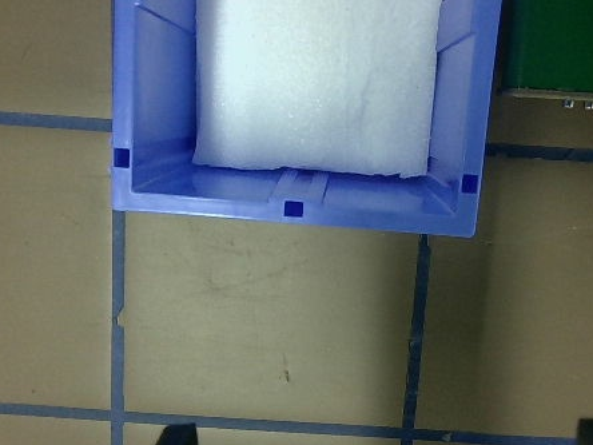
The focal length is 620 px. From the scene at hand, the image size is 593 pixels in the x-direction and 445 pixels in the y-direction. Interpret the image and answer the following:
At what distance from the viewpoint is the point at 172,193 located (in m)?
0.351

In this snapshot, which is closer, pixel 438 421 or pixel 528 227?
pixel 528 227

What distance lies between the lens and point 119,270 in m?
0.496

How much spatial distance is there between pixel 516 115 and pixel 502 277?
0.126 m

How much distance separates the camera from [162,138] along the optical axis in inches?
15.28

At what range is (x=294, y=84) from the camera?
1.413ft

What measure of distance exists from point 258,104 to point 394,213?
150 mm

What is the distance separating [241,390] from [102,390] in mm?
113

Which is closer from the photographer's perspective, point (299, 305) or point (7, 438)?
point (299, 305)

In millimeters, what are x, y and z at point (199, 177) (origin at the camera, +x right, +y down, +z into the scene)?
(-64, -30, 413)

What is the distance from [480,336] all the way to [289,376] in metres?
0.157

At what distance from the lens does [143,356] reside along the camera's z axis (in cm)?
50.8

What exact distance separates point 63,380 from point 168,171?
0.737 feet

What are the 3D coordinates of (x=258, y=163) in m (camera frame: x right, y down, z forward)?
(-0.027, -0.042, 0.441)

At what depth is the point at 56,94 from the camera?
1.556 ft

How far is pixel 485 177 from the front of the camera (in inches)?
18.34

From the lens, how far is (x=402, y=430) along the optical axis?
507 mm

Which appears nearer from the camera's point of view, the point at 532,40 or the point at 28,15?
the point at 532,40

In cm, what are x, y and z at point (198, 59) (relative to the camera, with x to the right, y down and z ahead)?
(-6.7, -11.2, 43.1)

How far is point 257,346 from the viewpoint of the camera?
50.1cm

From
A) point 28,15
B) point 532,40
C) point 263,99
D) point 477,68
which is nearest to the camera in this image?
point 477,68

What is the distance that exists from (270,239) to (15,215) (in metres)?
0.198

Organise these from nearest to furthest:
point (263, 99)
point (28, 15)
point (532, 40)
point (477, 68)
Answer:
point (477, 68) < point (532, 40) < point (263, 99) < point (28, 15)
